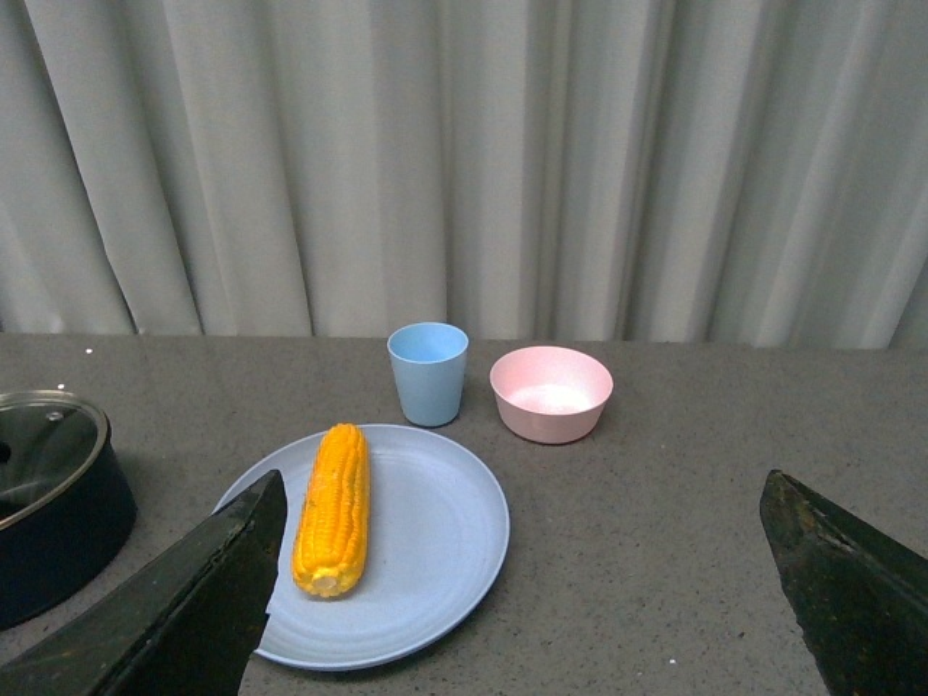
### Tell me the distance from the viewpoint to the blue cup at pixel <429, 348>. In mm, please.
589

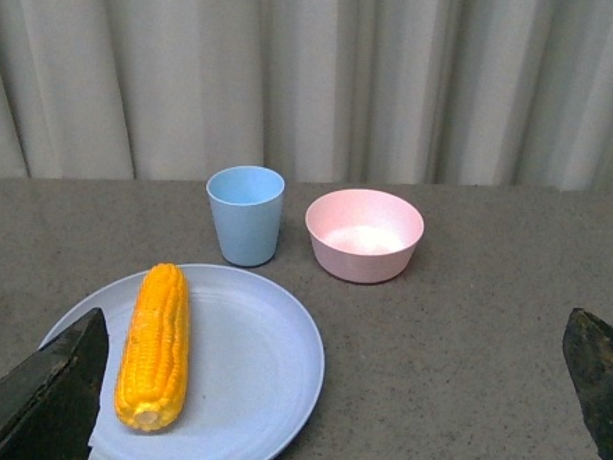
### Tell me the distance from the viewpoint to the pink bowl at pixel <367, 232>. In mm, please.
613

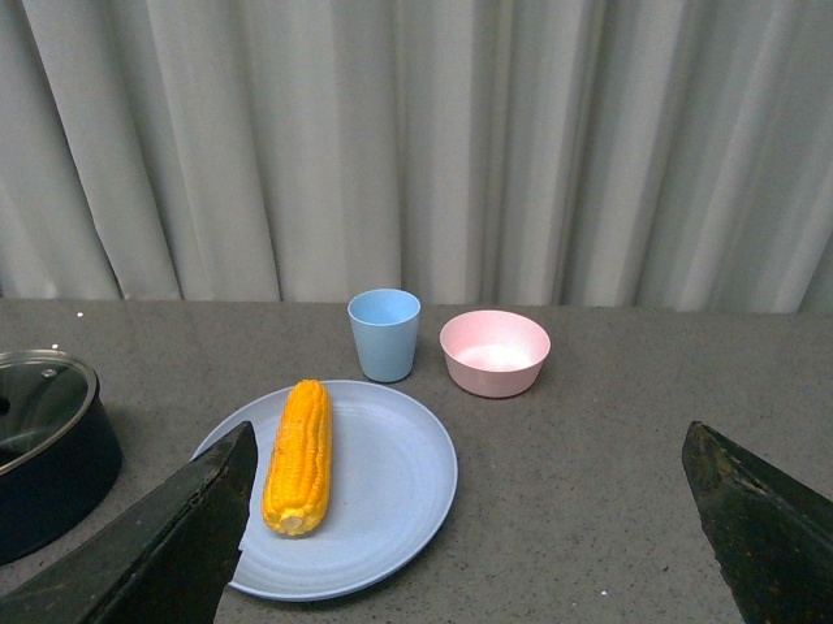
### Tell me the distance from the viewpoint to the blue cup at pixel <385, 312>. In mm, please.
589

